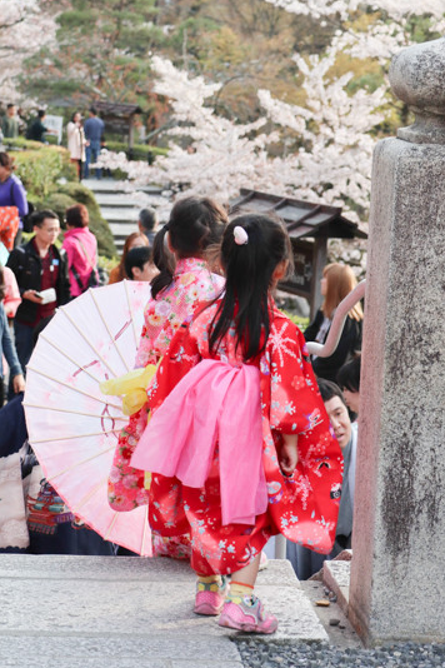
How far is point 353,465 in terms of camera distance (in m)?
4.43

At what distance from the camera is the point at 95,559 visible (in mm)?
3673

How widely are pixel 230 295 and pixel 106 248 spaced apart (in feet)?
47.8

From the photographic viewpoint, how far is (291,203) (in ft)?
33.5

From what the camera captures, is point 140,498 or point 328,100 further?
point 328,100

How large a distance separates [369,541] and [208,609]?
1.82ft

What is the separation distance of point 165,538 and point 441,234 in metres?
1.55

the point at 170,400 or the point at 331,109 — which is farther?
the point at 331,109

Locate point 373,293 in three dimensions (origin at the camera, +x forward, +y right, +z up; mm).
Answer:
(3047, 442, 119)

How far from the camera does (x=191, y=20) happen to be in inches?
1081

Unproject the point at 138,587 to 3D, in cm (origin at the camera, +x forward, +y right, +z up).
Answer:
(339, -27, -82)

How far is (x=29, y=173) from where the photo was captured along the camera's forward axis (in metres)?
19.8

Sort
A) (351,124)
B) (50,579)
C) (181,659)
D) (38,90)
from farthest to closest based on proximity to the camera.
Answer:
(38,90) > (351,124) > (50,579) > (181,659)

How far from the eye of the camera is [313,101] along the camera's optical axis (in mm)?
14949

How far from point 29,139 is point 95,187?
4808 mm

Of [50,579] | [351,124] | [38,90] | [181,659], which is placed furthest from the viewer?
[38,90]

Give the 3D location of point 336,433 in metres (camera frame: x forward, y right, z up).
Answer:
(4.56, 0.50, -0.44)

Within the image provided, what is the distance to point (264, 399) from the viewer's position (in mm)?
3161

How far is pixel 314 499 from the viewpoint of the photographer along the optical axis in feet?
10.7

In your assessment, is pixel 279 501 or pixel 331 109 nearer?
pixel 279 501

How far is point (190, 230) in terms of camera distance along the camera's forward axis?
386 centimetres

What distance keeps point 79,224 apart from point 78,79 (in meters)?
22.9

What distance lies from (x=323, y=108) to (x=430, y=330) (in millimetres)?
12804
